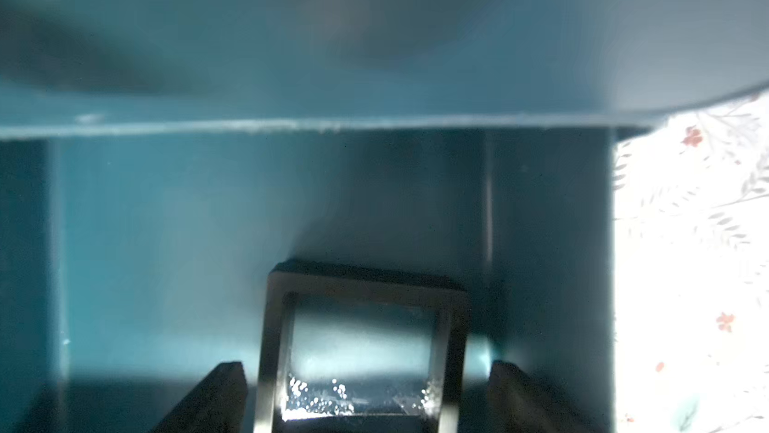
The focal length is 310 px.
Tell me the sideways distance I'd have to cover to line up with the drawer at pixel [167, 247]. No need to be exact. Tell me briefly.
Answer: Roughly 81mm left.
Along the line the hand is pointing, how far ahead of the fingertips does the black brooch box at pixel [360, 356] lie? No need to be exact. Tell me briefly.
Answer: Estimated 23mm.
Which way is the black brooch box at pixel [360, 356] from the fingertips, left or right, and how far? No need to be exact. Tell me briefly.
Answer: Something like 3mm left.
Up or down, and how much, to bring the fingers in line with the drawer at pixel [167, 247] in the wrist camera picture? No need to be exact. Tell me briefly.
Answer: You need 18mm up.
